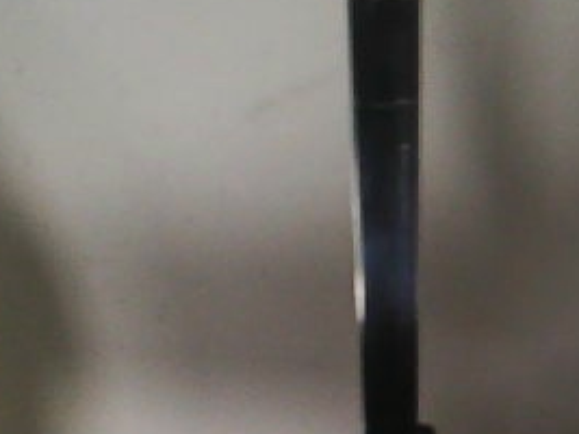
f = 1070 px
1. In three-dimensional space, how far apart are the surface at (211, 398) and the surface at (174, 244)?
2.2 cm
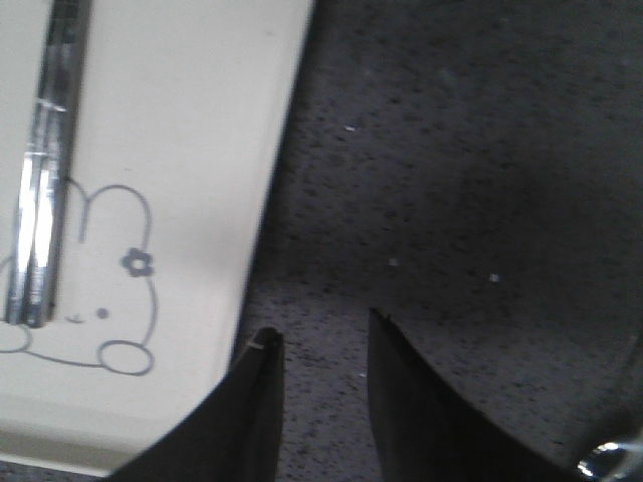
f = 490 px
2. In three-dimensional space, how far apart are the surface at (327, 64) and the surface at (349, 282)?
7.9 cm
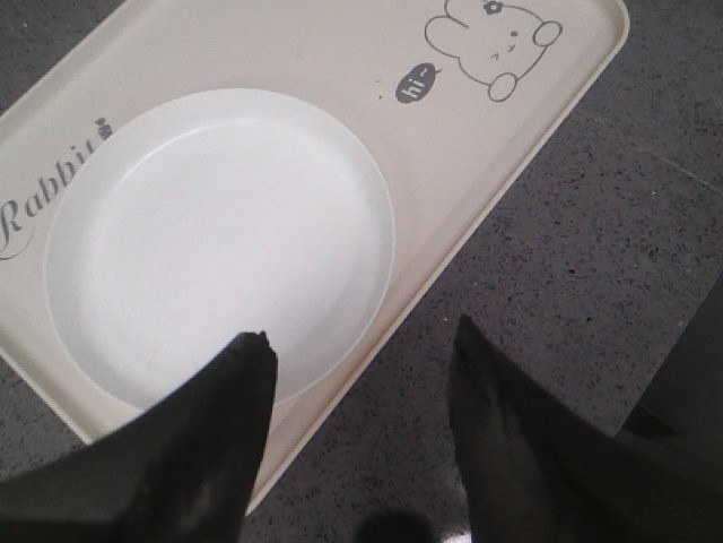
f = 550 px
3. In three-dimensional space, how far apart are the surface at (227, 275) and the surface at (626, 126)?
23.8 cm
